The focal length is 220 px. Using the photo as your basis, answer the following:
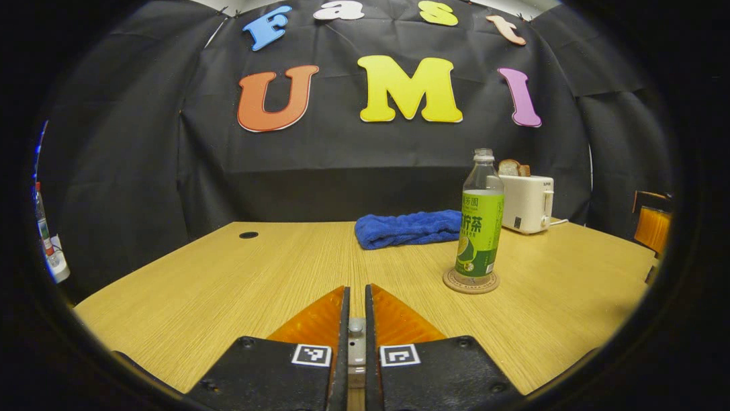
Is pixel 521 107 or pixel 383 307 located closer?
pixel 383 307

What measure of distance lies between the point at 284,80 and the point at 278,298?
739 mm

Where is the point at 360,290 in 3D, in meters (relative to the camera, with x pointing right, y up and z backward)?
(-0.004, -0.129, -0.267)

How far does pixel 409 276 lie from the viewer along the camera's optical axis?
30.2 centimetres

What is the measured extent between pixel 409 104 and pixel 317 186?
15.85 inches

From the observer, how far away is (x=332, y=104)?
592 mm

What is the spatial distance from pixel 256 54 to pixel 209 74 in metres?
0.216

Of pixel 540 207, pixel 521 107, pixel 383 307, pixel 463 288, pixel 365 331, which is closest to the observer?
pixel 365 331

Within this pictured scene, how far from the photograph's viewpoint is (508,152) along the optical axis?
0.591 m

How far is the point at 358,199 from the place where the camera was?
62.4 centimetres

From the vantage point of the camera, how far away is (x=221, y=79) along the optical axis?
556 millimetres

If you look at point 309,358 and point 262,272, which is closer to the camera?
point 309,358

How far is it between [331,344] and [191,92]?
3.266ft

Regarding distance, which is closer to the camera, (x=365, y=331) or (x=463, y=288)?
(x=365, y=331)

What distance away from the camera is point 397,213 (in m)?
0.632

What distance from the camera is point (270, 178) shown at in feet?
1.995

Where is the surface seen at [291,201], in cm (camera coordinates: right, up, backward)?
(-22.4, 1.2, -62.3)

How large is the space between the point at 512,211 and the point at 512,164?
0.147 metres

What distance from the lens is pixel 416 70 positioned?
0.570 meters

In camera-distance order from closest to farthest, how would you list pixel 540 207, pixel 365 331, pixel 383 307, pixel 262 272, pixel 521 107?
pixel 365 331, pixel 383 307, pixel 262 272, pixel 540 207, pixel 521 107

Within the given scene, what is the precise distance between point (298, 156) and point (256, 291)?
468 mm

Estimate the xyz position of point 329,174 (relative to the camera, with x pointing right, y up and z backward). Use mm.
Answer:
(-103, 103, -610)

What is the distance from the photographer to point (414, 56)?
56.2 centimetres
